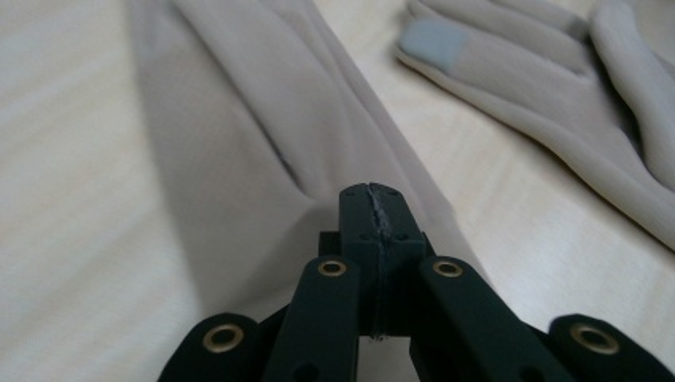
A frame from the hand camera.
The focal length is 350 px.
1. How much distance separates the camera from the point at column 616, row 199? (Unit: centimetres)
13.5 centimetres from the camera.
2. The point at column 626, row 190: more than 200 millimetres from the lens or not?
No.
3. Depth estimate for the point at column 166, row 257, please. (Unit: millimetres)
117 millimetres.
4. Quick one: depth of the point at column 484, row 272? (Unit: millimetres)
125 millimetres or so.
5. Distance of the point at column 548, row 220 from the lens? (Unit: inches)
It's roughly 5.3 inches from the lens.
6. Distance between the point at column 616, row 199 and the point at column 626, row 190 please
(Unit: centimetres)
Around 0.5 centimetres.
